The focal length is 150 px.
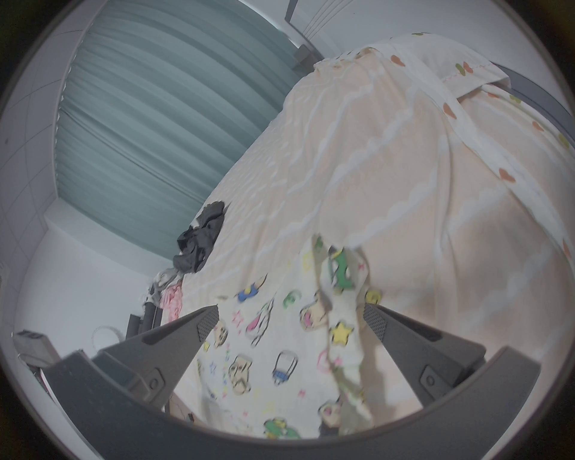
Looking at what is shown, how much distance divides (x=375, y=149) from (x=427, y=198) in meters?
0.081

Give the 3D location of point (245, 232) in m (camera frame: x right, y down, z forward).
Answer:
(-0.106, 0.006, 0.390)

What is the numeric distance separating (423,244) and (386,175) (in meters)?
0.082

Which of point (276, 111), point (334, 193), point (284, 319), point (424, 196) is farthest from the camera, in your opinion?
point (276, 111)

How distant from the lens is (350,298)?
0.122 metres

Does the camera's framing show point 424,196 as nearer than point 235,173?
Yes

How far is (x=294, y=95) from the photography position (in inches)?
16.65

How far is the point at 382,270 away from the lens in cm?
13.0

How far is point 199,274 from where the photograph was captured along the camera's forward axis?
54.4 centimetres

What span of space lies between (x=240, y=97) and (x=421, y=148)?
4.640 ft

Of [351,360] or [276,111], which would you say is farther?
[276,111]

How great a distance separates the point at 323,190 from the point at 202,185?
1652mm

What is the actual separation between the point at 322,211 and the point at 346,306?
0.396ft

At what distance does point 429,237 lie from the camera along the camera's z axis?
0.352 feet

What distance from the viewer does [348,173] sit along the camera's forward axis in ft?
0.592

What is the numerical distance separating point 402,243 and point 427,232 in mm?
25

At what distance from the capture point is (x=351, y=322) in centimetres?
10.9

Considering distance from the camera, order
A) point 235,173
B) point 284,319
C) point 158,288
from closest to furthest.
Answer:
1. point 284,319
2. point 158,288
3. point 235,173

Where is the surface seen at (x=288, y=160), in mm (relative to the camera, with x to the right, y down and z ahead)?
(5, -172, 360)

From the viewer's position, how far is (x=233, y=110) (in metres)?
1.052

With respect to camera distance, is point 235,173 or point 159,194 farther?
point 159,194

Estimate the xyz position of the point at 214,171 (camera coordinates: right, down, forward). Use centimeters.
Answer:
(-72.6, -59.0, 141.9)

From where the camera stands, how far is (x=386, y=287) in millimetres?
121
